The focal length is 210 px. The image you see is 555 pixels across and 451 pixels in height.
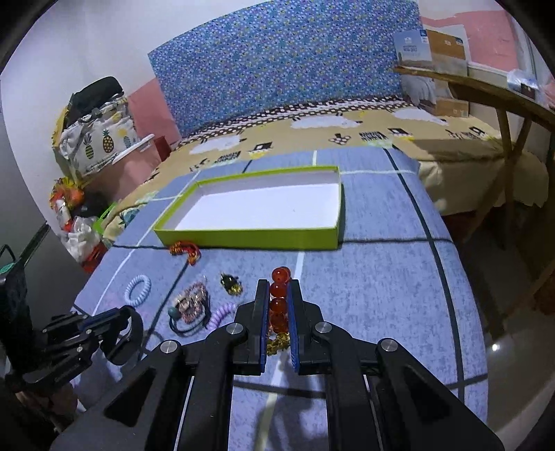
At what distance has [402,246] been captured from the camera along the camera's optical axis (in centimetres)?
20.9

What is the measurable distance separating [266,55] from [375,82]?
0.734m

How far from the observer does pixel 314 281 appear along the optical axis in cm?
21.0

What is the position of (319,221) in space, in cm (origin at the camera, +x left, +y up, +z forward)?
(-5.6, 1.4, 27.3)

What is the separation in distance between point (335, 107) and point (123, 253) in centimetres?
127.9

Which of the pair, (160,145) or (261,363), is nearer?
(261,363)

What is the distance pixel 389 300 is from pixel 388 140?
2.081 ft

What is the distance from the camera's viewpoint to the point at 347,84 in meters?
1.098

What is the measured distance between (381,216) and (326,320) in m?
0.154

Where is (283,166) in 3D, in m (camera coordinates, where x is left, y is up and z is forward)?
(-0.015, 0.137, 0.425)

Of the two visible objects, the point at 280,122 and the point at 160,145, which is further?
the point at 160,145

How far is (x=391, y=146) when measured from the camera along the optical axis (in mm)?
556

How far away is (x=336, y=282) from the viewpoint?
20.1 centimetres

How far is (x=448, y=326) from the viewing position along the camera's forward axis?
129 millimetres

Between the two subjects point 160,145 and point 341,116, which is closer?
point 341,116

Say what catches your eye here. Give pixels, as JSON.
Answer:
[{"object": "red bead bracelet", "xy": [279, 295]}]

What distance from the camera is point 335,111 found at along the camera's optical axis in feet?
3.445

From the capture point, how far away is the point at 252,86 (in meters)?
1.179
